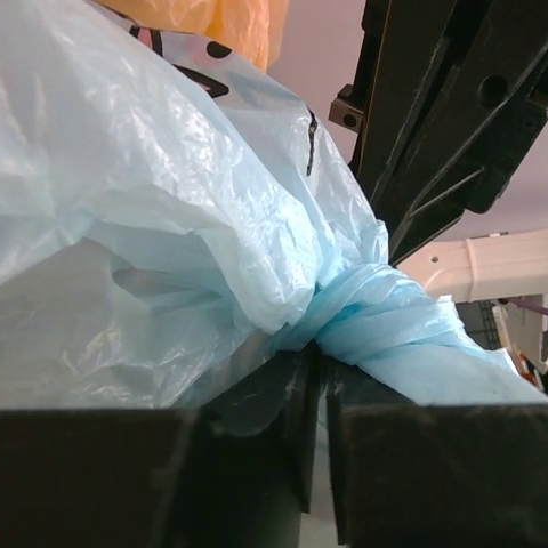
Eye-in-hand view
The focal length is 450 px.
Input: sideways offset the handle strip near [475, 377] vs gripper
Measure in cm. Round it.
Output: About 3 cm to the right.
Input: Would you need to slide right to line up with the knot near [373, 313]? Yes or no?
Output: yes
